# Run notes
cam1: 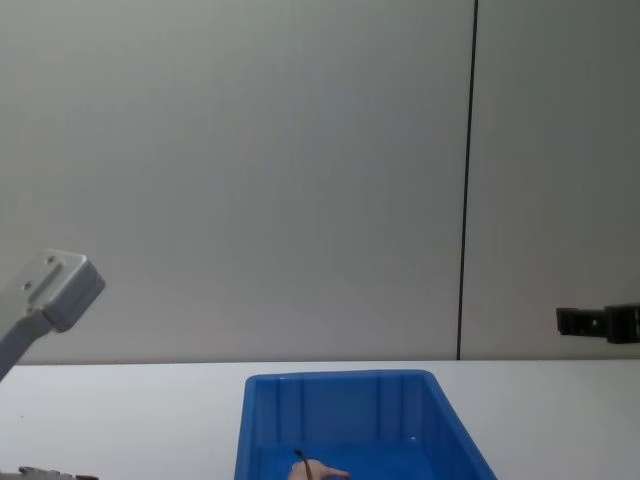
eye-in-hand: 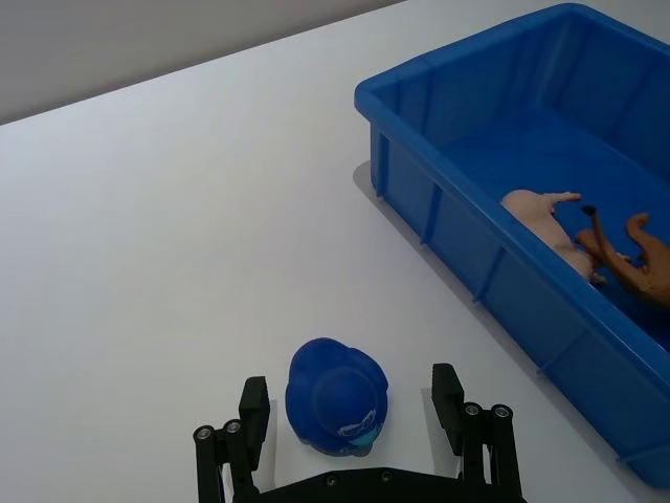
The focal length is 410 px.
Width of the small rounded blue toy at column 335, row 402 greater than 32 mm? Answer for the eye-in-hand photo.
yes
